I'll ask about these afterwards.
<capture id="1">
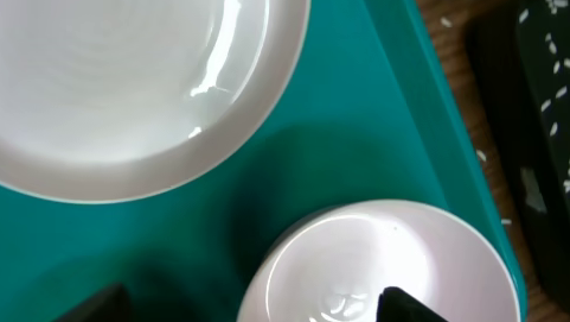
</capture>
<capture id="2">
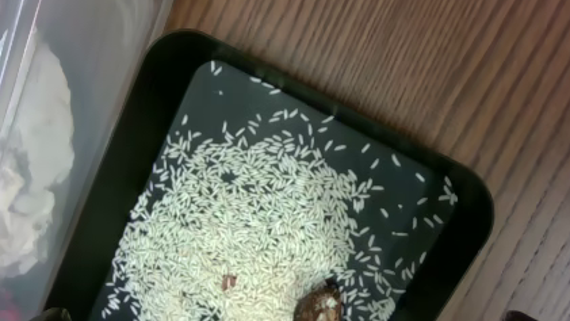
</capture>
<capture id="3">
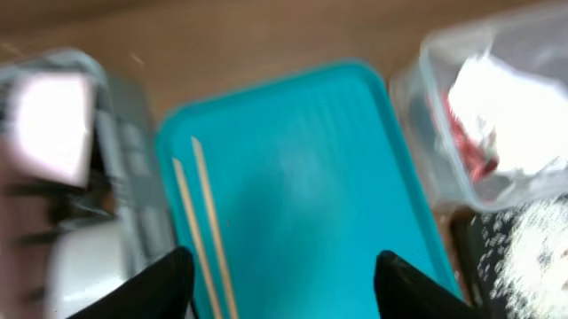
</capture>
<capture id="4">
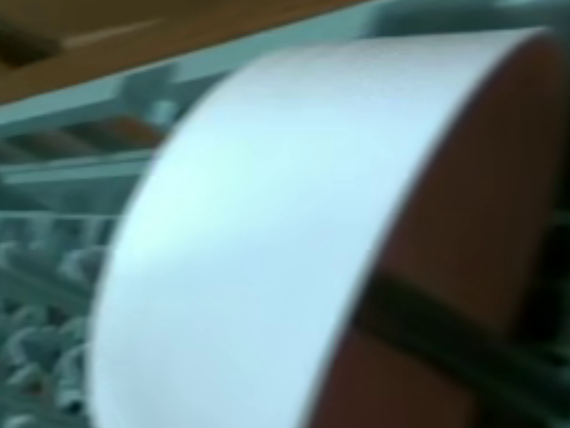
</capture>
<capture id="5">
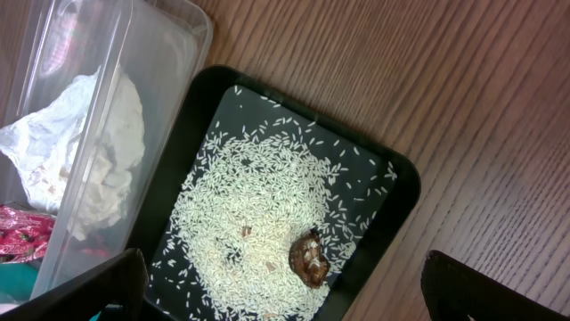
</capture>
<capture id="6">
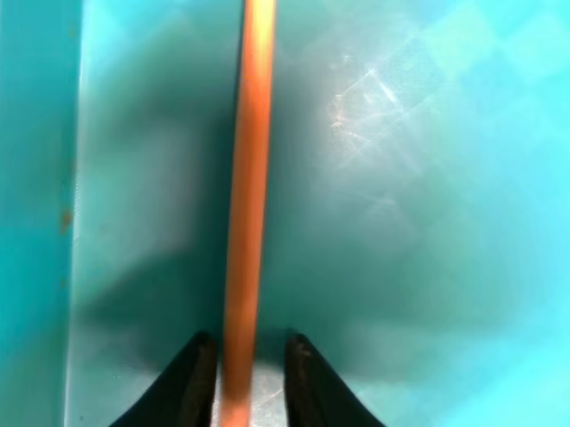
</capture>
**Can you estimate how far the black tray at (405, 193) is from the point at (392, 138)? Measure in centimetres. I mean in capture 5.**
4.4 cm

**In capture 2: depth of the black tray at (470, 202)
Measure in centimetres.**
22.6 cm

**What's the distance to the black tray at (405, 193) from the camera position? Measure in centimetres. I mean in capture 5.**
22.5 cm

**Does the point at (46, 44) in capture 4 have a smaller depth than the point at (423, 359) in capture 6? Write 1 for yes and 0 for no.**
0

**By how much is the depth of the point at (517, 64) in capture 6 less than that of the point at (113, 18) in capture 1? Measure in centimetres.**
8.5 cm

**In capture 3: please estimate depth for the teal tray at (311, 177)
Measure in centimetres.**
38.6 cm

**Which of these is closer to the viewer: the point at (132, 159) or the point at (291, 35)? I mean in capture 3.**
the point at (132, 159)

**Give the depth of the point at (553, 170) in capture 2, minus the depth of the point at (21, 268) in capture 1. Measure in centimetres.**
4.2 cm

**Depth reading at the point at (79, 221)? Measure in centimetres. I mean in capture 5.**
26.2 cm

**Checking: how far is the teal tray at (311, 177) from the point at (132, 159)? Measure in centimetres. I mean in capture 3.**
21.5 cm

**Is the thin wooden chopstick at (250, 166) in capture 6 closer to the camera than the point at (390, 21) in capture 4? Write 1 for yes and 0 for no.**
1

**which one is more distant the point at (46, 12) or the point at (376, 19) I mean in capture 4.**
the point at (46, 12)

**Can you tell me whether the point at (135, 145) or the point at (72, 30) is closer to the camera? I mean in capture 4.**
the point at (135, 145)

